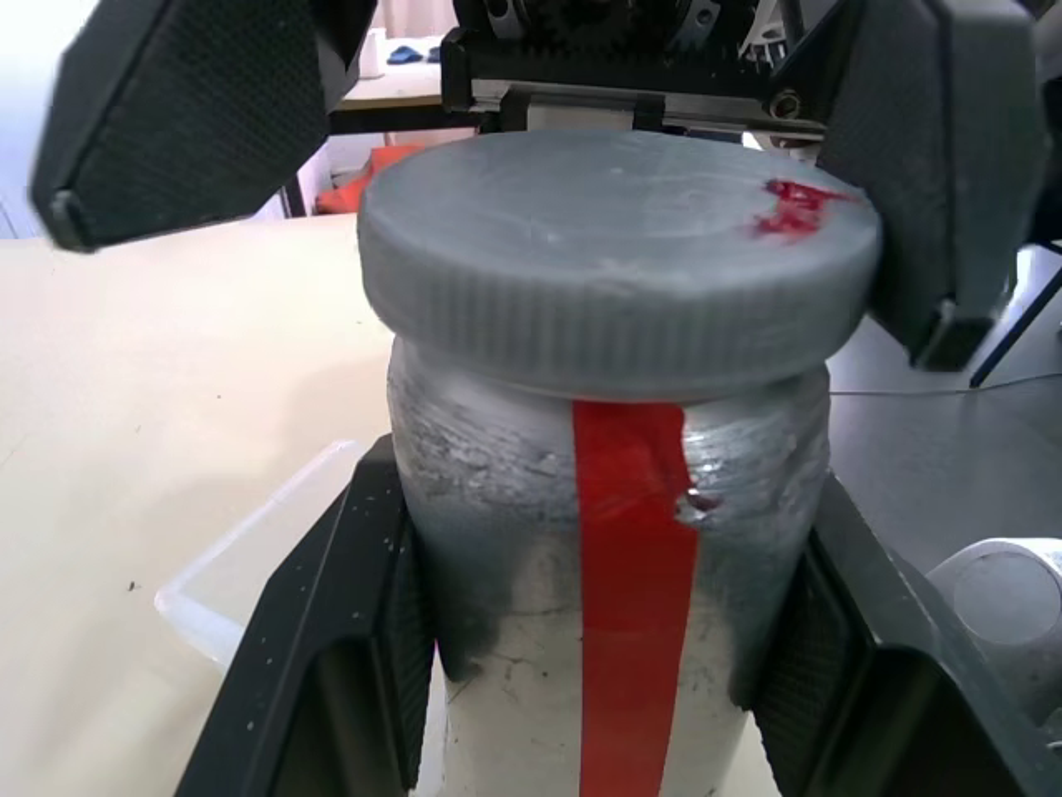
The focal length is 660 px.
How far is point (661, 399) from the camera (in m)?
0.053
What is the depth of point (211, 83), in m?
0.065
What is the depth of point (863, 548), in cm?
6.6
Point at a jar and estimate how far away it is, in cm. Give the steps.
Position in the image: (613, 565)
Endpoints: (399, 464), (827, 464)
Size in the image = 827 - 399 = 428 px
Physical size ~ 4.2 cm
Distance = focal length * physical size / size in the image = 660 * 4.2 / 428 = 6.5 cm
